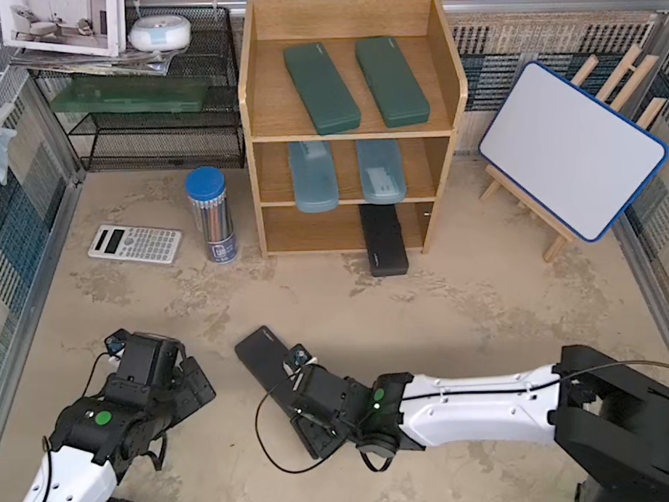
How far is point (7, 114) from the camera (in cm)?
83.2
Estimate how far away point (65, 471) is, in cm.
51.4
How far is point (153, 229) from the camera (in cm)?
110.4
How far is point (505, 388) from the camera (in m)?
0.528
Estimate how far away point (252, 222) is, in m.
0.975
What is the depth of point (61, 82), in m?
1.085
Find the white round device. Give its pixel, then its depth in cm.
(152, 33), 88.8 cm
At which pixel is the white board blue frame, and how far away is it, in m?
(596, 162), 0.892 m
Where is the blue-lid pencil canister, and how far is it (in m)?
(206, 187), 0.933 m
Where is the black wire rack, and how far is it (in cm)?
(133, 140), 121.1 cm
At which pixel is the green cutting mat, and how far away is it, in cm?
(93, 94), 100.2 cm
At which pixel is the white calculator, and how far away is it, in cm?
(108, 242), 108.4 cm
